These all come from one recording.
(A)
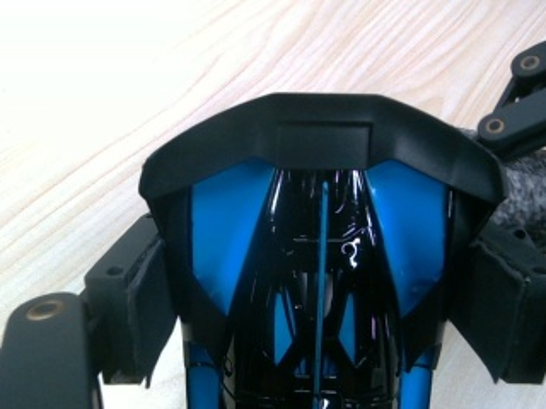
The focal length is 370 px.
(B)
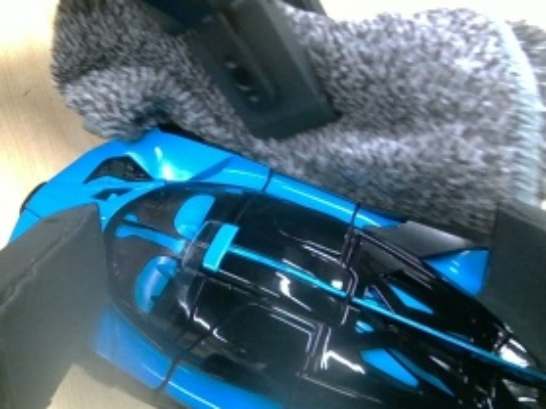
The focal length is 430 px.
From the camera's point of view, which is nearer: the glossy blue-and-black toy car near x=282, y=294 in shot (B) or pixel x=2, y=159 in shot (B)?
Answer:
The glossy blue-and-black toy car near x=282, y=294 in shot (B).
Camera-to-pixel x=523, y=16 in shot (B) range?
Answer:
7.4 in.
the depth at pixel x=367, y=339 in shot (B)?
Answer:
3.6 in.
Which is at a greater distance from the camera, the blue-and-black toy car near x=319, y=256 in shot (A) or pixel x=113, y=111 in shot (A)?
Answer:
Pixel x=113, y=111 in shot (A).
